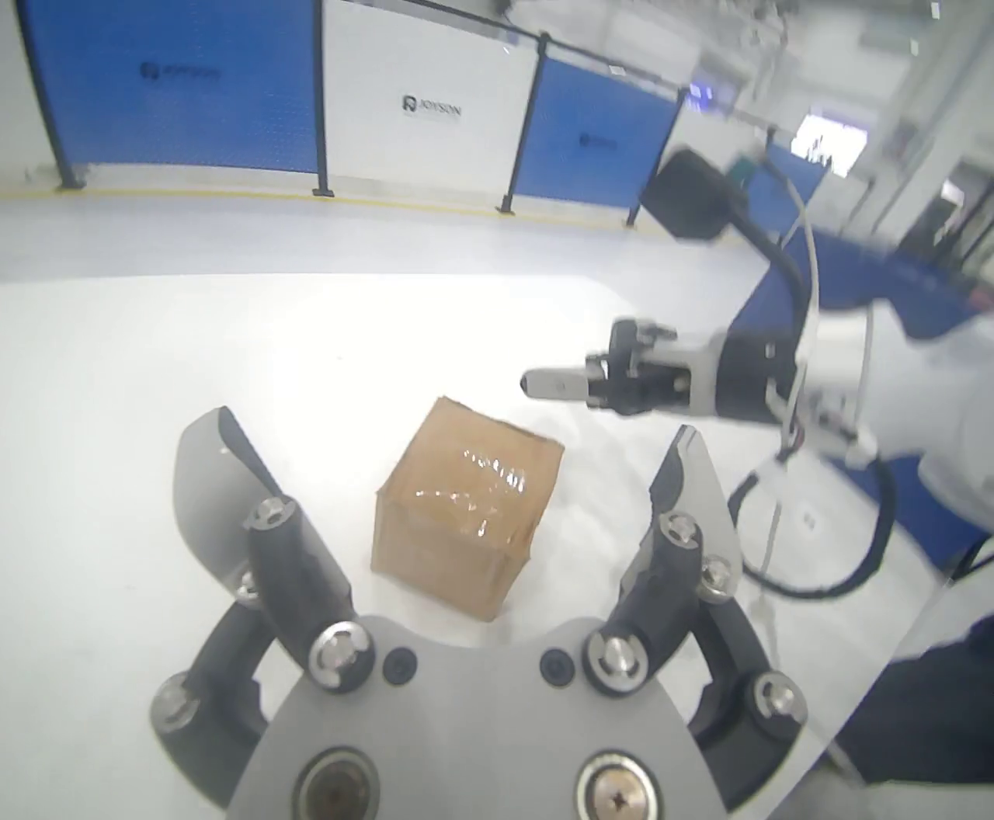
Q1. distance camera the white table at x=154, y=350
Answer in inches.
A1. 12.6 in

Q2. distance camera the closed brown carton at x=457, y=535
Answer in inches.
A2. 6.5 in

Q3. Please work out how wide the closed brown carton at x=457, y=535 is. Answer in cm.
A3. 7.2 cm

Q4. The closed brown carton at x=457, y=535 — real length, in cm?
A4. 10.7 cm

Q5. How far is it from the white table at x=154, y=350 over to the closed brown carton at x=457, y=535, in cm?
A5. 34.0 cm

